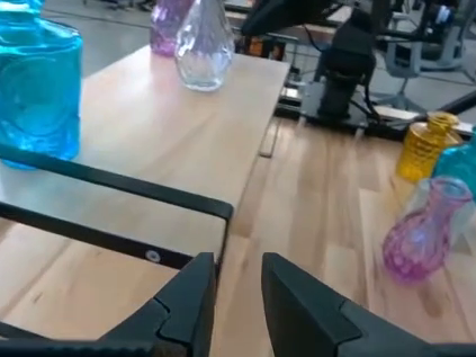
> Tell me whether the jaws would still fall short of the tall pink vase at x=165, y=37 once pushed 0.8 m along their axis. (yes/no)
no
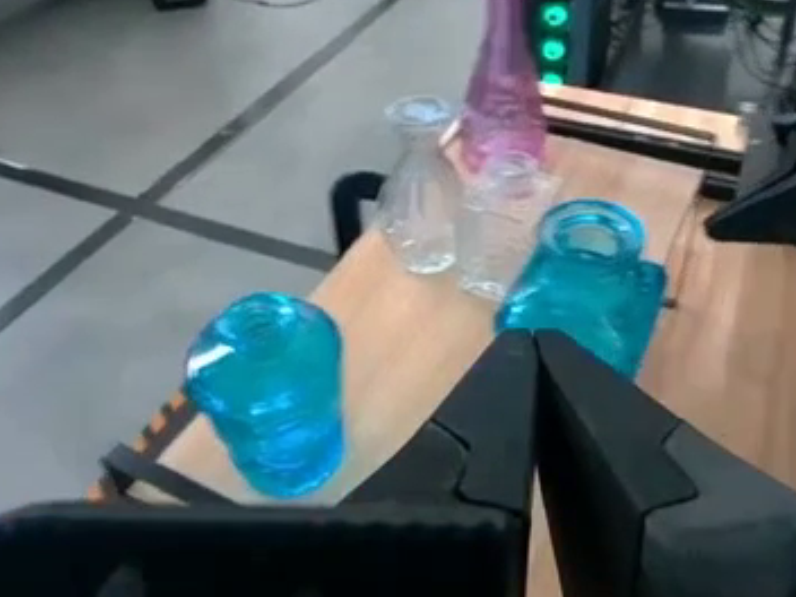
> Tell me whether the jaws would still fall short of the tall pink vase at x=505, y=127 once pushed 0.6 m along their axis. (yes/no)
no
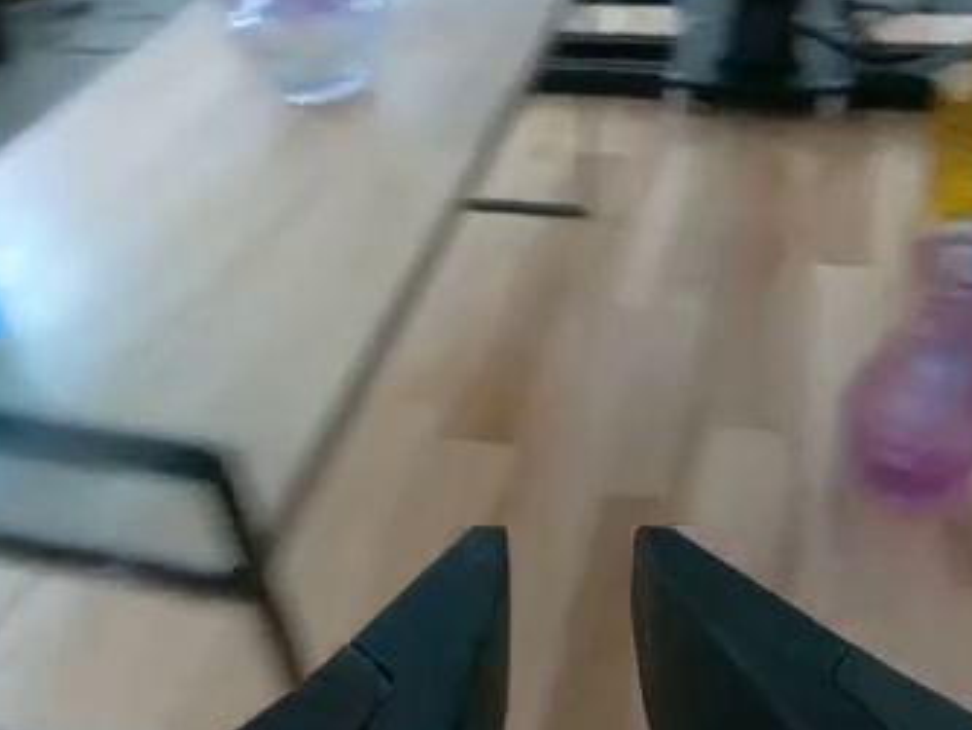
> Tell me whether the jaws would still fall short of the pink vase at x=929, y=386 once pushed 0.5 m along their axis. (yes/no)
no
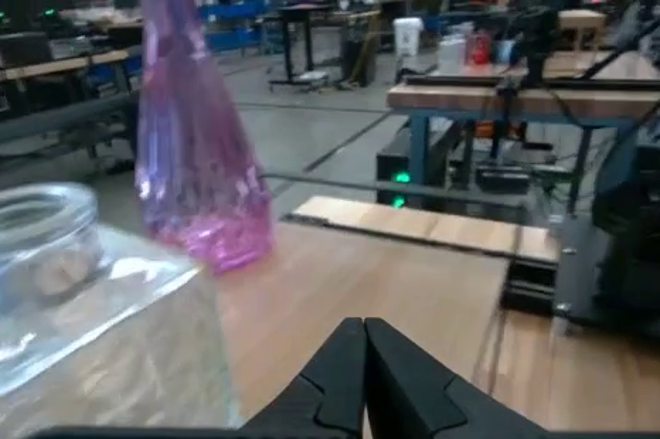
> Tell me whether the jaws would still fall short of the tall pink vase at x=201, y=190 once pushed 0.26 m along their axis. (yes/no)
no
